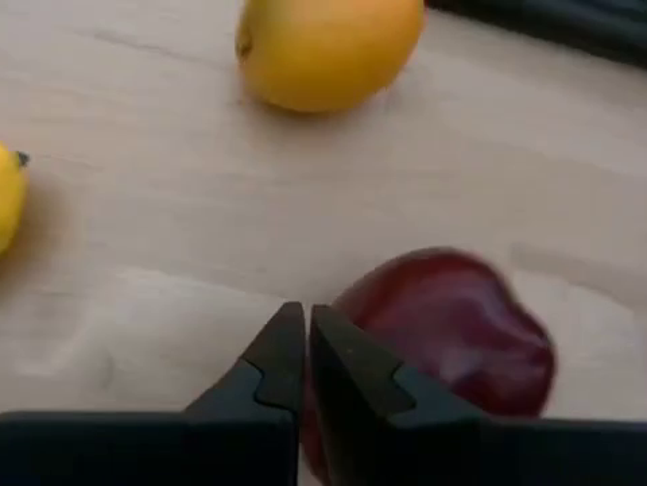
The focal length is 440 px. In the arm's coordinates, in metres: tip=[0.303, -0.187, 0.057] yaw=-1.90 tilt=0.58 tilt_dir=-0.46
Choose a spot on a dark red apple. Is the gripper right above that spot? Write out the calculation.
Dark red apple: pixel (449, 336)
Going straight down, the gripper lands at: (280, 327)
Gap right in the image ≈ 0.046 m
Gap up in the image ≈ -0.004 m
Image right, in the arm's axes = (cos(yaw), sin(yaw)) = (cos(-1.90), sin(-1.90)) = (-0.323, -0.946)
Image up, in the arm's axes = (-sin(yaw), cos(yaw)) = (0.946, -0.323)
Move = gap right × image right + gap up × image up = 0.046 × (-0.323, -0.946) + (-0.004) × (0.946, -0.323) = (-0.019, -0.042) m
Target = tip + move = (0.303, -0.187) + (-0.019, -0.042) = (0.284, -0.229) m
Length of the move = √((-0.019)² + (-0.042)²) = 0.046 m
Lined up (within 0.02 m)? 0.046 ≥ 0.02, so no
